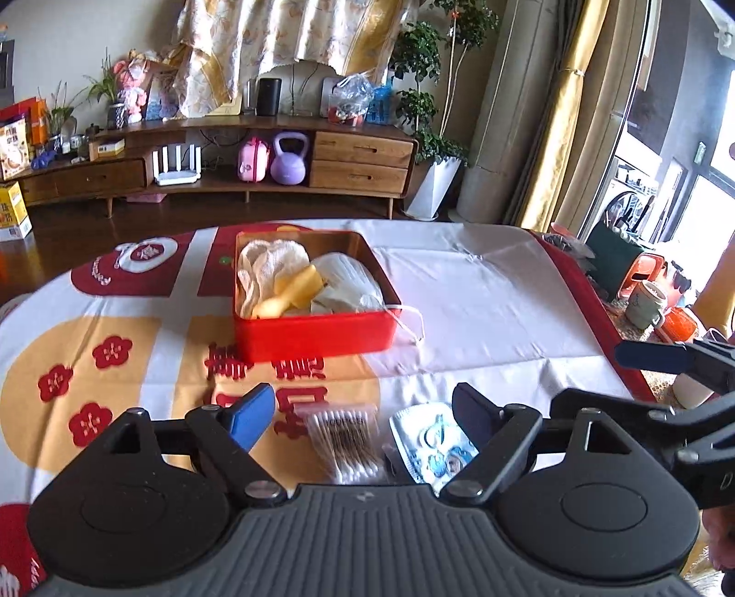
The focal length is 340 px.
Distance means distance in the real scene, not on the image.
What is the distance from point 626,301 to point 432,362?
56.3cm

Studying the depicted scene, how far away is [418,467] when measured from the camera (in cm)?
25.2

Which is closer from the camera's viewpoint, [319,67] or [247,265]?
[247,265]

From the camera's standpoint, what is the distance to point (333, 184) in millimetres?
1638

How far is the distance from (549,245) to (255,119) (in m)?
1.482

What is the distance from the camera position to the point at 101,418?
251mm

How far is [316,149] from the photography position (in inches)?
59.07

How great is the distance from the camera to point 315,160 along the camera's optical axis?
1.535m

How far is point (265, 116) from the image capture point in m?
1.528

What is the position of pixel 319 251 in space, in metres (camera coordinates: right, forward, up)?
(-0.064, 0.497, 0.079)

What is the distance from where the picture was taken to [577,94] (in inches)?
48.60

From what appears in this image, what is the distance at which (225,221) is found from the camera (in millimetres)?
1543

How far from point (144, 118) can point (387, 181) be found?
4.535 ft

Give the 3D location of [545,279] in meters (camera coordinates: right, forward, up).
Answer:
(0.331, 0.565, 0.048)

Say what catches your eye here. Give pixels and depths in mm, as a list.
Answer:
- cream cloth (266, 264): 420 mm
- mug (646, 305): 532 mm
- white face mask (348, 285): 386 mm
- red tin box (316, 333): 349 mm
- blue printed packet (431, 442): 265 mm

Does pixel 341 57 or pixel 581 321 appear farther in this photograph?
pixel 341 57

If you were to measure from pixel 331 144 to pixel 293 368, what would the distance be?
141.3 centimetres
